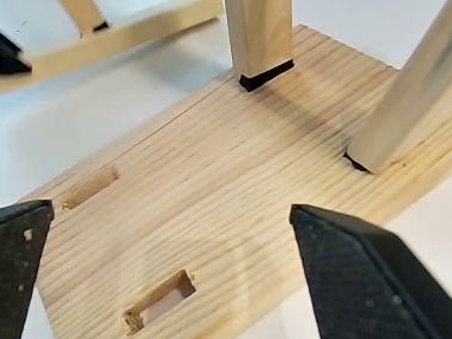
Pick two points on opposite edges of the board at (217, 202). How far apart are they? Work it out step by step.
Real size ≈ 23.2 cm
Opposite edges: (52, 328), (393, 69)
Size in pixels = √((393 - 52)² + (328 - 69)²) = 428 px
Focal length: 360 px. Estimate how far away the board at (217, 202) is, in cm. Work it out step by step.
Depth = focal length × real size / size in pixels = 360 × 23.2 / 428 = 19.5 cm
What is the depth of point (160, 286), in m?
0.170
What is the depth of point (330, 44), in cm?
23.4
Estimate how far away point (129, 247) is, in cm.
18.6
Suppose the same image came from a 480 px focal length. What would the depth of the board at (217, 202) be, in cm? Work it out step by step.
Depth = focal length × real size / size in pixels = 480 × 23.2 / 428 = 26.0 cm
